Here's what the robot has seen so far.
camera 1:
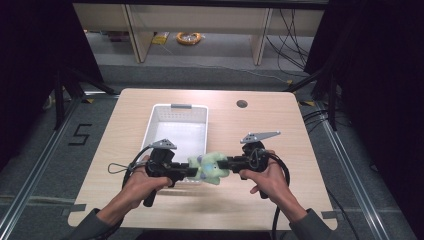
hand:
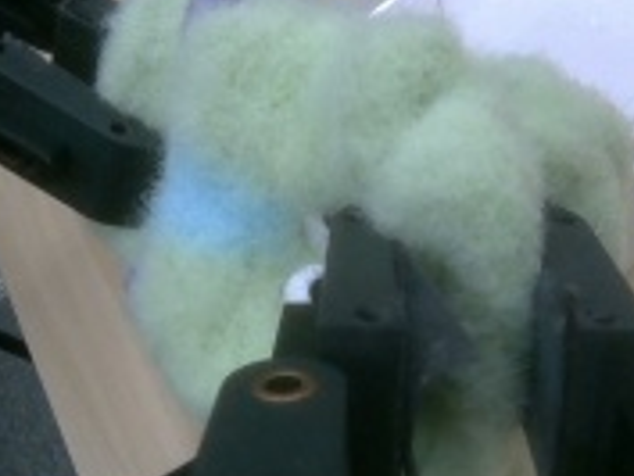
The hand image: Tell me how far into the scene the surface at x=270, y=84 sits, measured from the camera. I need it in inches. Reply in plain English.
Close to 5 inches.

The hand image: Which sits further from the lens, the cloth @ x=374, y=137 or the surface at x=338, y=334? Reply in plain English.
The cloth @ x=374, y=137.

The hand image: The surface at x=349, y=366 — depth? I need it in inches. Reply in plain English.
About 3 inches.

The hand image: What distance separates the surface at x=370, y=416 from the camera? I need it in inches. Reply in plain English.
Its depth is about 3 inches.

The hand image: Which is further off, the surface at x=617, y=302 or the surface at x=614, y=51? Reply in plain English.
The surface at x=614, y=51 lies farther out.

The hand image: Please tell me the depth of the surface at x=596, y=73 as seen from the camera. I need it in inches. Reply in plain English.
12 inches from the camera.

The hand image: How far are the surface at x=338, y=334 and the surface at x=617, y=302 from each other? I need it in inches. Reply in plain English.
About 1 inch apart.

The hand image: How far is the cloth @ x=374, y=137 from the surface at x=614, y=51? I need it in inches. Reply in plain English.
Estimated: 10 inches.

